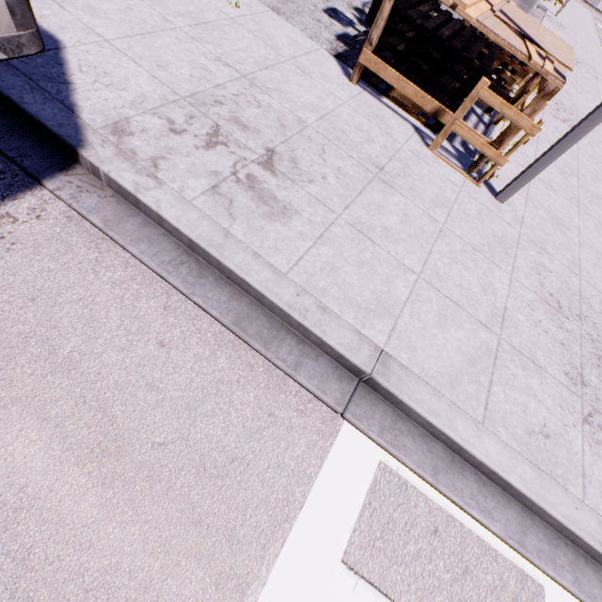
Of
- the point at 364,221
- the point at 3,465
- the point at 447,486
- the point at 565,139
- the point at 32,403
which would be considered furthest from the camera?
the point at 565,139

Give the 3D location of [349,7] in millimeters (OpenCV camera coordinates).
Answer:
(1303, -7879, 8094)

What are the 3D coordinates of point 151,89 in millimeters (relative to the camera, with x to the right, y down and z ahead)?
(-1847, -2616, 3729)

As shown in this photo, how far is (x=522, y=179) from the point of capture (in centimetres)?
501

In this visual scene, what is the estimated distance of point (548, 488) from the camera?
115 inches

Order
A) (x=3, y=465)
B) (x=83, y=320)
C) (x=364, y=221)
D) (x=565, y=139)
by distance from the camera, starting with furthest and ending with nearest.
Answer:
(x=565, y=139) > (x=364, y=221) > (x=83, y=320) > (x=3, y=465)

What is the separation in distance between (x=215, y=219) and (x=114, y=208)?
996 mm

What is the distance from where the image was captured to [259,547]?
220cm

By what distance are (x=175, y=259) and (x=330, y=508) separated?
2.63 m

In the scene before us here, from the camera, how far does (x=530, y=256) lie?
489 cm

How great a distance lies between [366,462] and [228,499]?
1.24 metres

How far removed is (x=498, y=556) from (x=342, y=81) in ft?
23.2

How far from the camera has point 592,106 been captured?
1177cm

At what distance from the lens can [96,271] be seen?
2.74 meters

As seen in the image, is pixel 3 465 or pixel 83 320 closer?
pixel 3 465

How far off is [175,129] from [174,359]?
8.94ft

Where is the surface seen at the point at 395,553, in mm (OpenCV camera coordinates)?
(777, 2076, 2475)

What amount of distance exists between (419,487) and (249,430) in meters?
1.68

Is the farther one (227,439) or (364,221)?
(364,221)

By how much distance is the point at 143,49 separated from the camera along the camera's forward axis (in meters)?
4.05

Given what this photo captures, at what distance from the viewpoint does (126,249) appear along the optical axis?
2.89 m

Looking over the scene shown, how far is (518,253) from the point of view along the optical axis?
15.8 feet

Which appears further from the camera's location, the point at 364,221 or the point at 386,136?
the point at 386,136
